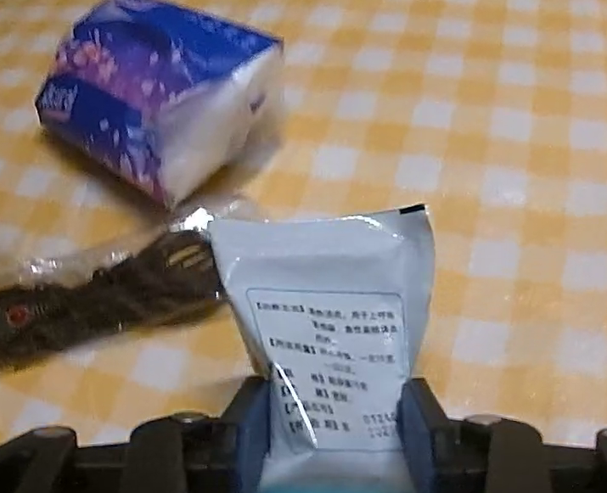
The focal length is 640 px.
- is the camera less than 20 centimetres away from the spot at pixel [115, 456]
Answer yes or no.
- Yes.
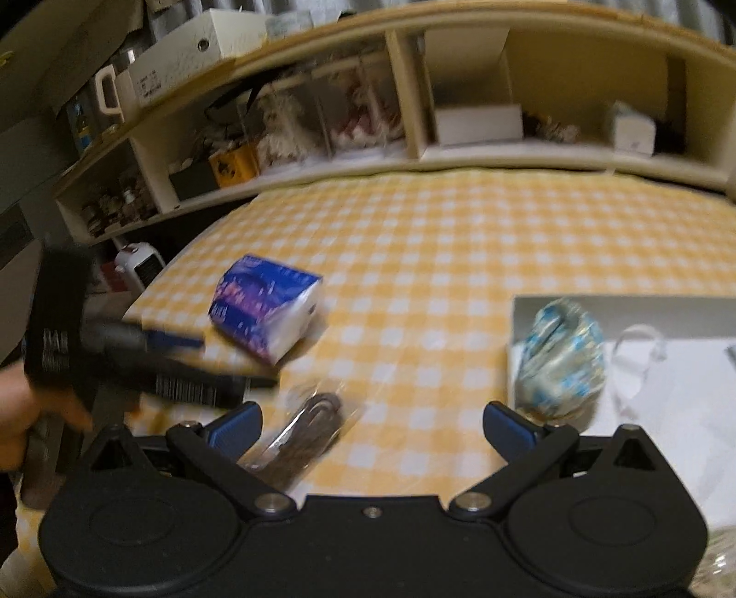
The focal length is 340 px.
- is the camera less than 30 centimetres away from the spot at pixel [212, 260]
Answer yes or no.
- No.
